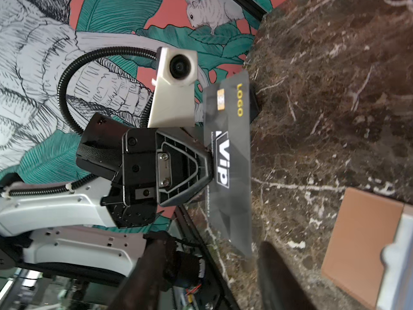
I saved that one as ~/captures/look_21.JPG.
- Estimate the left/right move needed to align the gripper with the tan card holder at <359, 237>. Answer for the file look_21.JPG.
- It's 6.8 inches to the right.
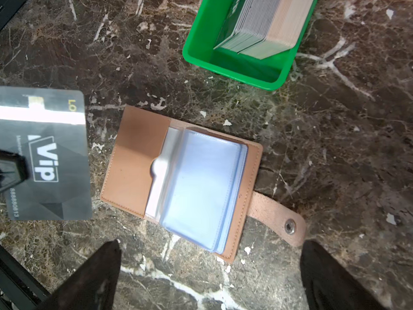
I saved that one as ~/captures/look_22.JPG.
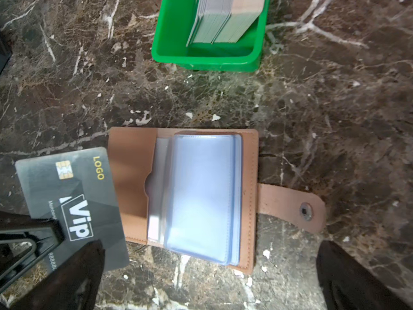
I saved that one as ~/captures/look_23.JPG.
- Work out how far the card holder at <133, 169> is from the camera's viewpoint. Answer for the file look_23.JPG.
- 8.6 inches from the camera.
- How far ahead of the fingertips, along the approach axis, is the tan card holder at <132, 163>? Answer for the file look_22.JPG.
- That'd be 5.3 inches.
